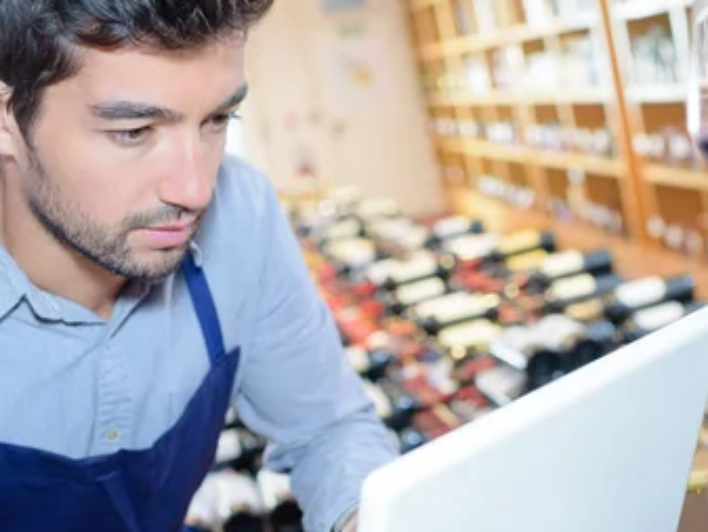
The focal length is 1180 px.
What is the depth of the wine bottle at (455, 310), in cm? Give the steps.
Edges: (413, 320), (499, 296)
Physical size ≈ 29.8 cm
Size in pixels = √((499 - 413)² + (320 - 296)²) = 89 px
Distance from the camera = focal length × physical size / size in pixels = 1180 × 29.8 / 89 = 395.1 cm
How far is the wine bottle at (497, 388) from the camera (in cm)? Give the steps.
Edges: (475, 383), (524, 383)
Physical size ≈ 13.1 cm
Size in pixels = 524 - 475 = 49 px
Distance from the camera = focal length × physical size / size in pixels = 1180 × 13.1 / 49 = 315.5 cm
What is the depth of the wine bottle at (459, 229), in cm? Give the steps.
Edges: (429, 235), (481, 221)
Physical size ≈ 24.7 cm
Size in pixels = √((481 - 429)² + (235 - 221)²) = 54 px
Distance from the camera = focal length × physical size / size in pixels = 1180 × 24.7 / 54 = 539.7 cm
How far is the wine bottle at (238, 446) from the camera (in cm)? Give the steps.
Edges: (217, 448), (264, 448)
Physical size ≈ 12.5 cm
Size in pixels = 264 - 217 = 47 px
Distance from the camera = focal length × physical size / size in pixels = 1180 × 12.5 / 47 = 313.8 cm
